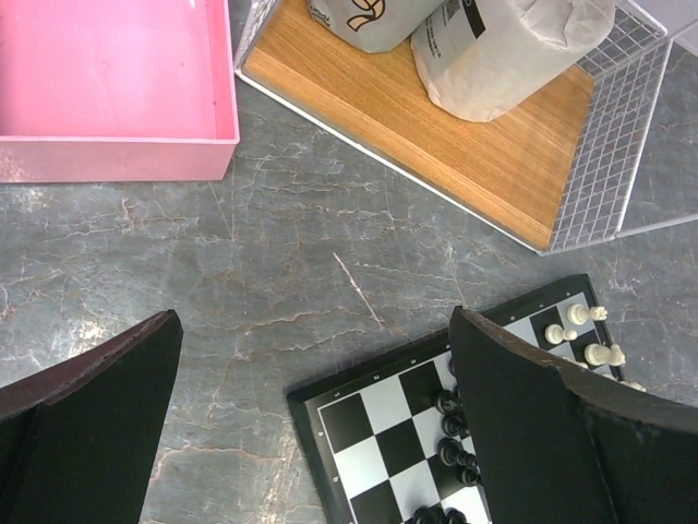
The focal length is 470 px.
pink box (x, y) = x=80, y=143
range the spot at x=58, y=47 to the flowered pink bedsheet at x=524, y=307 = Not in this picture
